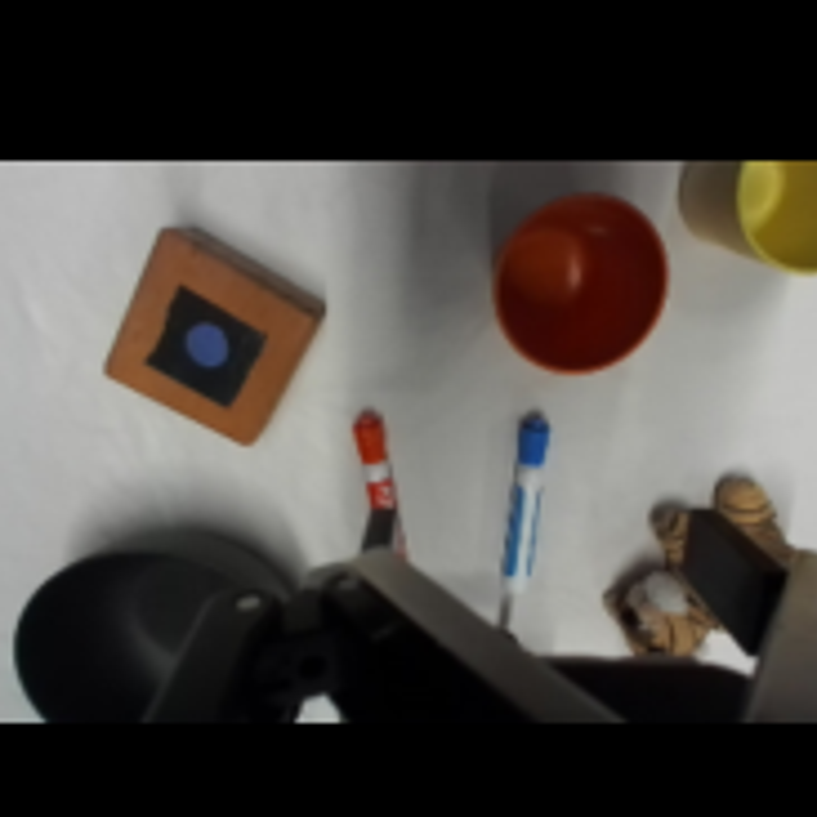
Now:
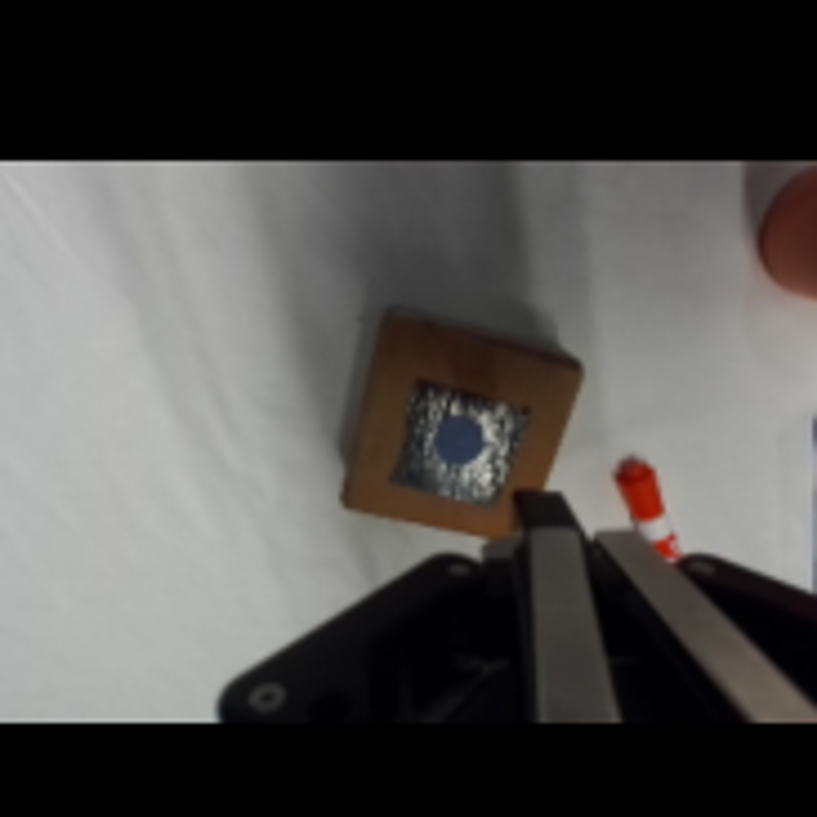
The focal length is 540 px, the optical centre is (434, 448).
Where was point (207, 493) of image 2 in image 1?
[7, 338]
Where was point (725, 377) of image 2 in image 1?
[453, 367]
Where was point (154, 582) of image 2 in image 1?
out of view
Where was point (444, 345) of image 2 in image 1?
[206, 265]
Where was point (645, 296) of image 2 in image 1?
[399, 284]
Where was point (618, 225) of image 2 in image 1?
[386, 220]
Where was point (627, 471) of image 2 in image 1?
[362, 418]
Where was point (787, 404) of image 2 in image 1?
[499, 403]
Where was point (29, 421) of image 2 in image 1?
out of view
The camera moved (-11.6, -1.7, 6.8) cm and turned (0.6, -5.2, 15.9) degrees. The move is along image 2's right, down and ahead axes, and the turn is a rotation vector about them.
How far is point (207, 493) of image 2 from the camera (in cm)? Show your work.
In image 1: (7, 338)
Lens distortion: small
Without the rotation = (7, 338) rotated by (-0.6, 5.2, -15.9) degrees = (70, 457)
Parallax in x = 70 - 207 = -137 px
Pixels from centre = 70 - 434 = -364 px
Depth = (focal length * move right - pixels from centre * move ahead) / parallax = (540 * (-11.6) - (-364) * 6.8) / (-137) = (-6264 - (-2475.2)) / (-137) = -3788.8 / (-137) = 27.7 cm
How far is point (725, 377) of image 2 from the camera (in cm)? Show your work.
In image 1: (453, 367)
Lens distortion: small
Without the rotation = (453, 367) rotated by (-0.6, 5.2, -15.9) degrees = (479, 363)
Parallax in x = 479 - 725 = -246 px
Pixels from centre = 479 - 434 = 45 px
Depth = (focal length * move right - pixels from centre * move ahead) / parallax = (540 * (-11.6) - 45 * 6.8) / (-246) = (-6264 - 306) / (-246) = -6570 / (-246) = 26.7 cm
